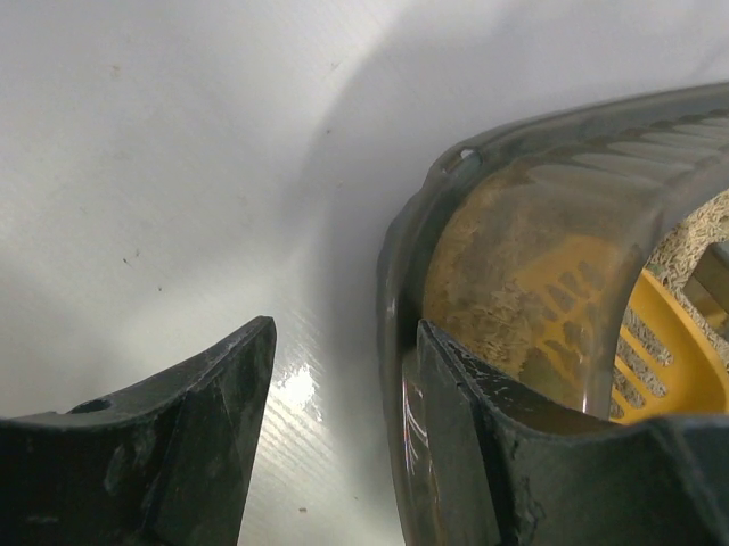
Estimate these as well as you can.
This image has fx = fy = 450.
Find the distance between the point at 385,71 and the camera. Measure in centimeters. 19.3 centimeters
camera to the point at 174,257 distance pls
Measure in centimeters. 17.2 centimeters
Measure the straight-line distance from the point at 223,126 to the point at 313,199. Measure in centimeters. 4.5 centimeters
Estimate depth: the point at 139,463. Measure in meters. 0.065 meters
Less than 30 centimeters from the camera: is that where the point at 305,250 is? yes
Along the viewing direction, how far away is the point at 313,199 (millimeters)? 190 millimeters
